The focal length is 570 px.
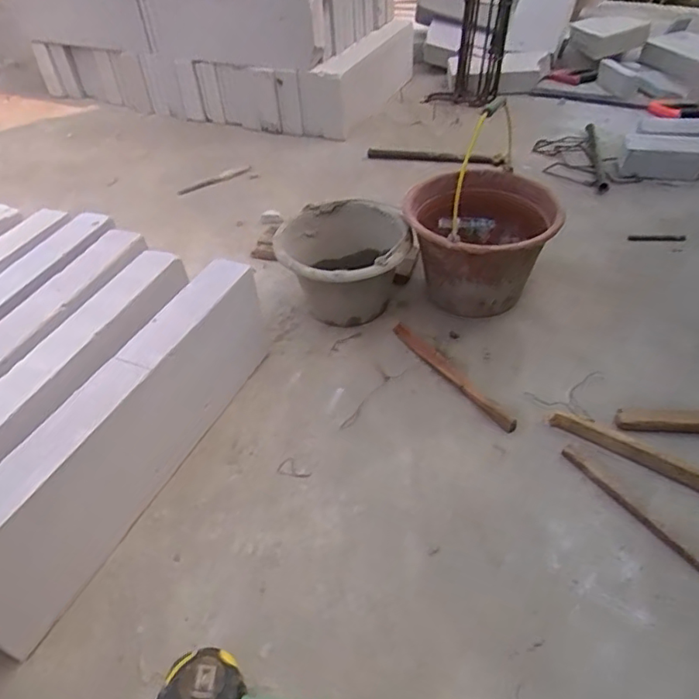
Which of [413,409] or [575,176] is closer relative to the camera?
[413,409]

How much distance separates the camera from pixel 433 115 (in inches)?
68.71

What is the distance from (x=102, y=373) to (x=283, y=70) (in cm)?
124.7

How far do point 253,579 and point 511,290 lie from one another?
0.62m

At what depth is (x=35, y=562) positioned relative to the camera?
0.76 m

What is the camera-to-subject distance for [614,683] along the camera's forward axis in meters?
0.64

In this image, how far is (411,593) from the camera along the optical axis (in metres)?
0.72

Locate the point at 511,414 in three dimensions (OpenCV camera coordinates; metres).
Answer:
(0.250, 0.100, 0.883)

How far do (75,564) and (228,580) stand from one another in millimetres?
217

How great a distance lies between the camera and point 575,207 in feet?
4.11

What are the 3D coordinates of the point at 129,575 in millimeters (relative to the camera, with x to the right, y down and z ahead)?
(-296, 304, 774)

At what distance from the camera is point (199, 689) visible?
627 mm

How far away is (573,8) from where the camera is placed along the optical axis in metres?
1.69

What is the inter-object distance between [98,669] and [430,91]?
179.8cm

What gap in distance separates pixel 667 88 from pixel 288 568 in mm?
1493

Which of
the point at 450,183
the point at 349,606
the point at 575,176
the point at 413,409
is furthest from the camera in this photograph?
the point at 575,176

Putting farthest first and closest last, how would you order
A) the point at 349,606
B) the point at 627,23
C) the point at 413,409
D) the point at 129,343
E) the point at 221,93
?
the point at 221,93 > the point at 627,23 > the point at 413,409 > the point at 129,343 > the point at 349,606

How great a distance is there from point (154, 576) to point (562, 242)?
938mm

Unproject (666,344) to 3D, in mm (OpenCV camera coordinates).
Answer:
(535, -9, 970)

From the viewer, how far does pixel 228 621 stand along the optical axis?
71.9 centimetres

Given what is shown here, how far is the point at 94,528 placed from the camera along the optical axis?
810 mm

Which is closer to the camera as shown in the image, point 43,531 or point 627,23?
point 43,531
